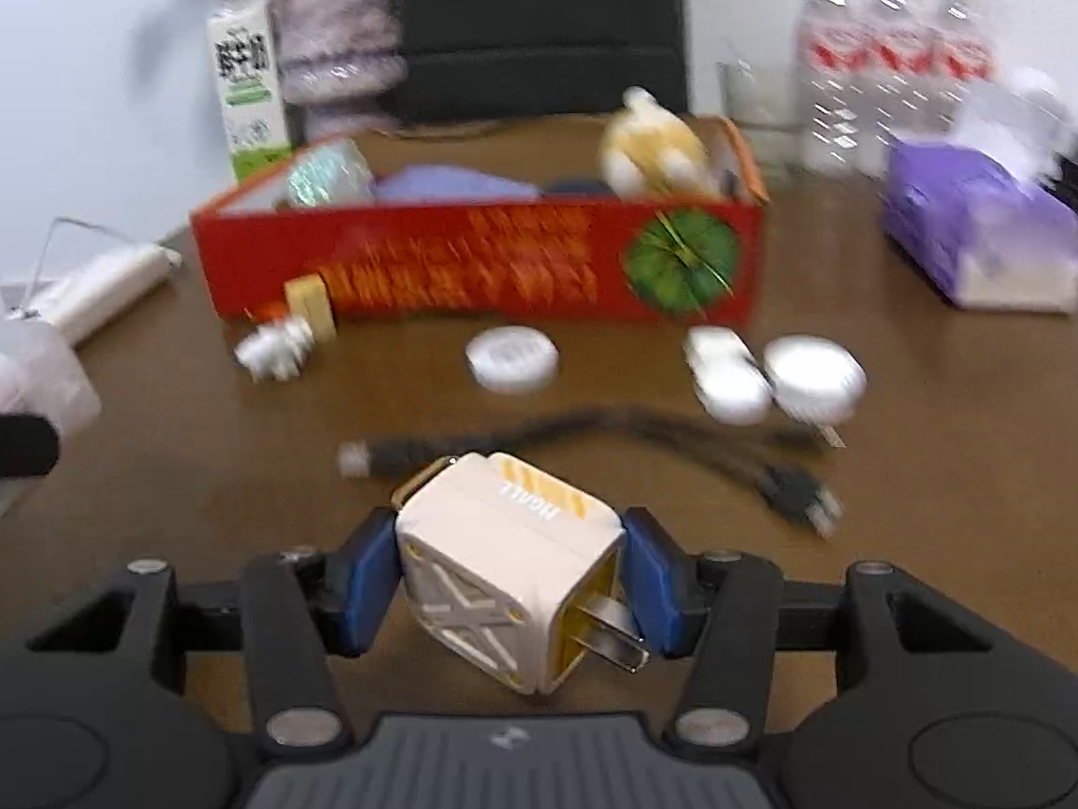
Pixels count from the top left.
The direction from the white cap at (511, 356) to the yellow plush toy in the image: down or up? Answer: up
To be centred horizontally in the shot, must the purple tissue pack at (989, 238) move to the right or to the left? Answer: left
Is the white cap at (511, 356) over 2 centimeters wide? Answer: yes
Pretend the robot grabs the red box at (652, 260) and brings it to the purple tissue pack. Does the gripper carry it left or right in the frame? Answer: right
